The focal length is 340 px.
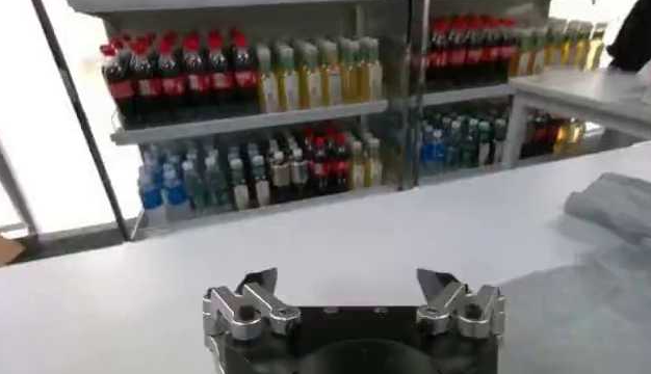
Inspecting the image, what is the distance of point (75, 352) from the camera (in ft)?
0.872

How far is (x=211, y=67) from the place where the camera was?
1039mm

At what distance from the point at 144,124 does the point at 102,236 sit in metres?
1.004

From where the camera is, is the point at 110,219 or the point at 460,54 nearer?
the point at 460,54

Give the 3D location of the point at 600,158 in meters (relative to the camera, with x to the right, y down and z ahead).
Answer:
(0.435, -0.045, 0.534)

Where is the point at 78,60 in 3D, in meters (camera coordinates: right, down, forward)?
(-0.985, -0.503, 1.373)

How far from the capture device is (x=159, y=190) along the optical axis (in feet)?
3.726

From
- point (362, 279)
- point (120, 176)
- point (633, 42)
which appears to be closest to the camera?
point (362, 279)

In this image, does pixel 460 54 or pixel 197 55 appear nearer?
pixel 197 55

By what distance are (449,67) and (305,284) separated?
117.5cm

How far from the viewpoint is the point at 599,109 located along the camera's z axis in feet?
2.862

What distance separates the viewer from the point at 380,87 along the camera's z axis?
3.946 feet

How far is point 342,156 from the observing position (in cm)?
125.9

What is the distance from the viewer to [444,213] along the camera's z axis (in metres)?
0.418

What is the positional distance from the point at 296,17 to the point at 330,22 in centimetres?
14.1

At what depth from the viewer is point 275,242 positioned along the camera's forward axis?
1.255 feet

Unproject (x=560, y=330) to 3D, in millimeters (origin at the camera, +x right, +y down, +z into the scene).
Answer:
(181, 111, 260)

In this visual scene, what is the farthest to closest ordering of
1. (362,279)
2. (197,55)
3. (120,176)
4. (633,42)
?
(120,176) → (633,42) → (197,55) → (362,279)

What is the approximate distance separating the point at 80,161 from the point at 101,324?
1663mm

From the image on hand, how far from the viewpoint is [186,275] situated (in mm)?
341

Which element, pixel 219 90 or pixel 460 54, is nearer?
pixel 219 90

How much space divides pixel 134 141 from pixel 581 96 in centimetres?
127.8

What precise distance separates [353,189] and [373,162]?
130 mm
